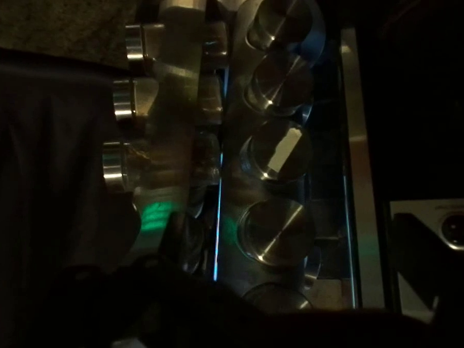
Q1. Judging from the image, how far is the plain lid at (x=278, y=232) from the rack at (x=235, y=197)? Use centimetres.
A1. It comes to 5.0 centimetres.

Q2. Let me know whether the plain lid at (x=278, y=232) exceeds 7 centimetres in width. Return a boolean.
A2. false

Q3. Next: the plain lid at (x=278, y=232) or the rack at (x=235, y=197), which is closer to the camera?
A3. The plain lid sits closer.

